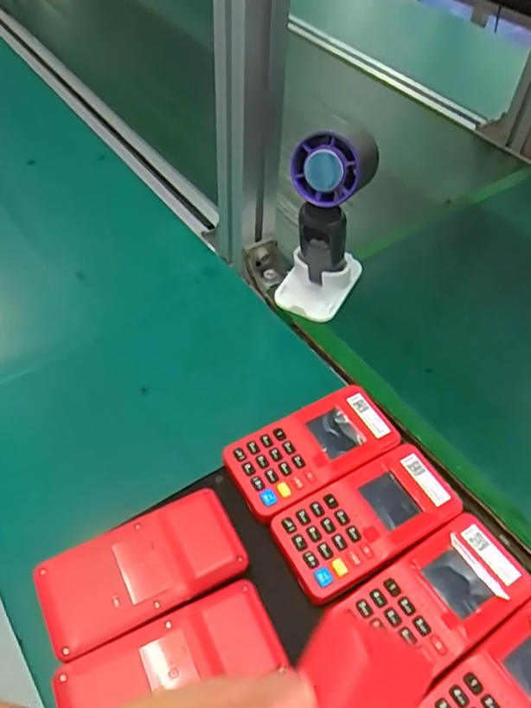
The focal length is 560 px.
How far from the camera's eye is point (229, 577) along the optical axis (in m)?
0.350

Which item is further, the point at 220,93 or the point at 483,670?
the point at 220,93

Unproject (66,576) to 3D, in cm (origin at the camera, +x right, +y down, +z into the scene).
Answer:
(-12.1, 13.5, 34.3)

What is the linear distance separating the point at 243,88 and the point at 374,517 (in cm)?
36.0

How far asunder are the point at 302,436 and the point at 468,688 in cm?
18.4

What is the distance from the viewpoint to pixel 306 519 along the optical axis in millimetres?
376

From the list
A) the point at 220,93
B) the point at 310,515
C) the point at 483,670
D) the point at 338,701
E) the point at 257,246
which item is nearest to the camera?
the point at 338,701

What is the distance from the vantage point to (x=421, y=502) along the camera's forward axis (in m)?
0.384

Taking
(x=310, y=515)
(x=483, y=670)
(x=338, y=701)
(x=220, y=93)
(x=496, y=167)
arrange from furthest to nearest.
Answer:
1. (x=496, y=167)
2. (x=220, y=93)
3. (x=310, y=515)
4. (x=483, y=670)
5. (x=338, y=701)

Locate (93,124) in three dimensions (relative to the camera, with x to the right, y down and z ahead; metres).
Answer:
(-0.191, -0.255, 0.628)

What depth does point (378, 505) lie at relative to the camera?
384 millimetres

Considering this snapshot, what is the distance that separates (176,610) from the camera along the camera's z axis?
0.336m

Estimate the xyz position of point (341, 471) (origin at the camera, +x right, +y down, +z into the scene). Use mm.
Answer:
(54, 83, 401)

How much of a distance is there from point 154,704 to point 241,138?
44.3 cm

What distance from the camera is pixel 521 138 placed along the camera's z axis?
796mm

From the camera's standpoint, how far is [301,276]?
54.4 cm

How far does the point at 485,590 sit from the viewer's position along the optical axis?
346mm

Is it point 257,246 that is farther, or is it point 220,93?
point 257,246

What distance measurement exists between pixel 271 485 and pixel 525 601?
0.172 metres

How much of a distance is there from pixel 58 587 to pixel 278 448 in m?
0.168

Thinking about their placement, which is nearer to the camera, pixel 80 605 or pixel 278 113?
pixel 80 605

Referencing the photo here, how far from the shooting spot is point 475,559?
1.175 feet

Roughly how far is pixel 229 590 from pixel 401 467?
0.482 ft
